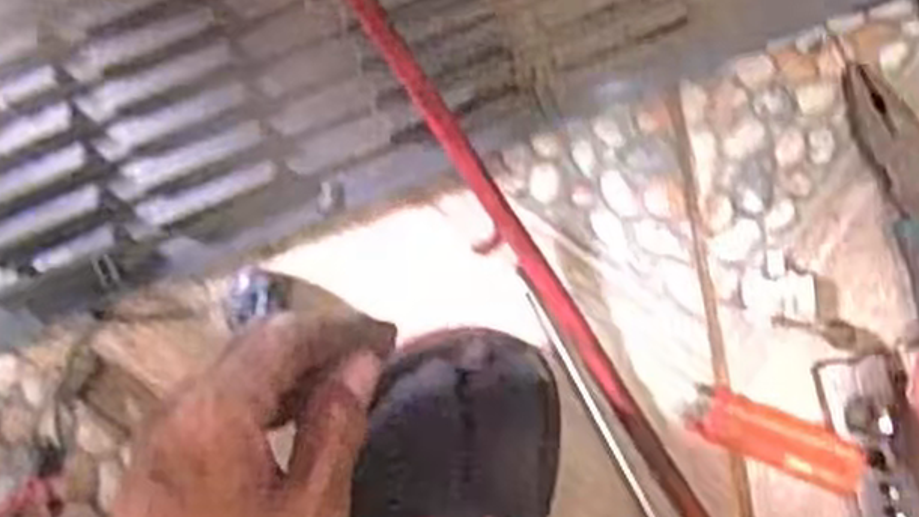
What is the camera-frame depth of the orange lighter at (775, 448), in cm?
51.8
